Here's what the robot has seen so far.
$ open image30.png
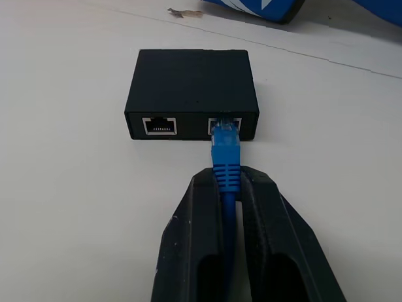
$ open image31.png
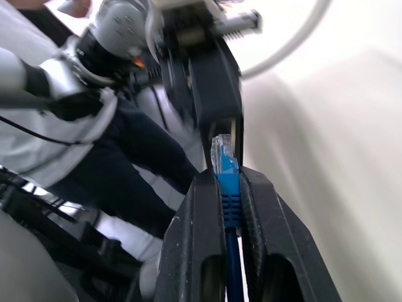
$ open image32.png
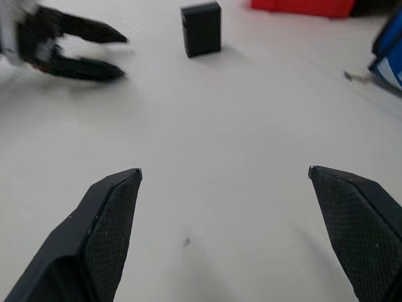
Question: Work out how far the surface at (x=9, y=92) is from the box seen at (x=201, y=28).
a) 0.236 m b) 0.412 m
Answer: a

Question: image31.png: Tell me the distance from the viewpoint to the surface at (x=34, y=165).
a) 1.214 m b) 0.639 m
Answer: b

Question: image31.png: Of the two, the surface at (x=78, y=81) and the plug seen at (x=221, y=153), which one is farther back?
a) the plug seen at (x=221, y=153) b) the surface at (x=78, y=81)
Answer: b

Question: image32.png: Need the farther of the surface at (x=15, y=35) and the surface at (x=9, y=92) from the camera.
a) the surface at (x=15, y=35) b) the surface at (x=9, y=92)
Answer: b

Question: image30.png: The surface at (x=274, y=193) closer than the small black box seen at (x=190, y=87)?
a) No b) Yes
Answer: b

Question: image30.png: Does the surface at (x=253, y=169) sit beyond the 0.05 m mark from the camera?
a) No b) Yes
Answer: b

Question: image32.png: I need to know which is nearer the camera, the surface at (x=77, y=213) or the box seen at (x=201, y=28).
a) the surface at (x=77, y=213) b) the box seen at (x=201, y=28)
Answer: a

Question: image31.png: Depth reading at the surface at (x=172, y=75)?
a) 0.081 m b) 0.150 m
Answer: b

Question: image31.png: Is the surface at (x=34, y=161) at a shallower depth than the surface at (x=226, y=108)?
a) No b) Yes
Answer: a

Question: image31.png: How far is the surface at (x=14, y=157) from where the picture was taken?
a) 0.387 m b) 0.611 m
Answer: b

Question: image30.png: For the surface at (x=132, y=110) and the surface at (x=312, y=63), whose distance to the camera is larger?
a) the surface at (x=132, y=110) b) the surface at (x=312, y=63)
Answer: b

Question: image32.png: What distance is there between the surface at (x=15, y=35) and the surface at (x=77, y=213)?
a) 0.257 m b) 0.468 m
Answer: a

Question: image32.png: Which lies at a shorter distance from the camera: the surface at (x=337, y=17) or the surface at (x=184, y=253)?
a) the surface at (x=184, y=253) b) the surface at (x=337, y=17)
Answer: a

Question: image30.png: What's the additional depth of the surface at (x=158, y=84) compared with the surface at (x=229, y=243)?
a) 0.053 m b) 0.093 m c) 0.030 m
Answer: c

